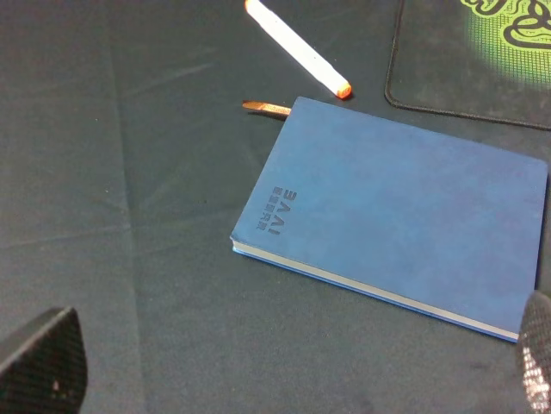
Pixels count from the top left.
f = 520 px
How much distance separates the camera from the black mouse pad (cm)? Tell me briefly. 49.1 centimetres or so.
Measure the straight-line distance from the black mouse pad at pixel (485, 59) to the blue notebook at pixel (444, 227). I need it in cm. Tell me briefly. About 20.3 centimetres, straight-line.
